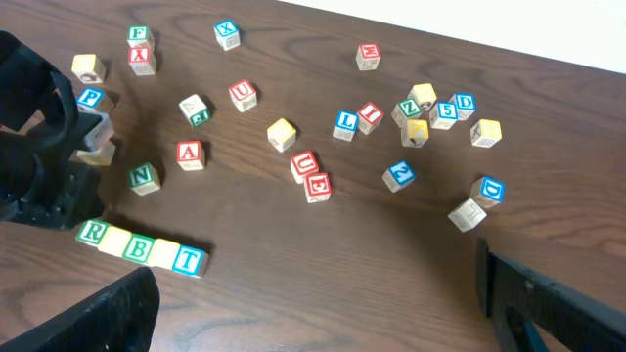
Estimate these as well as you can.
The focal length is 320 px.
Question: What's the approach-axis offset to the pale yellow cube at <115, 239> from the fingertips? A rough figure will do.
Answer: 236 millimeters.

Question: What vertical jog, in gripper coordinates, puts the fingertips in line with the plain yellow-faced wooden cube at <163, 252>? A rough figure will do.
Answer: Down: 168 millimeters.

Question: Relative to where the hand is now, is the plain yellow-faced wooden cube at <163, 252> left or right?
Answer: Left.

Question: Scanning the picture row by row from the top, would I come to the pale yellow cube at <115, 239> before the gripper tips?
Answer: Yes.

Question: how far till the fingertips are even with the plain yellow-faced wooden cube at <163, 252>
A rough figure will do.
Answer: 228 millimeters.

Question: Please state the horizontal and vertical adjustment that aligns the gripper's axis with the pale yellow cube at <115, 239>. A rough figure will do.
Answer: Left: 233 millimeters and down: 155 millimeters.

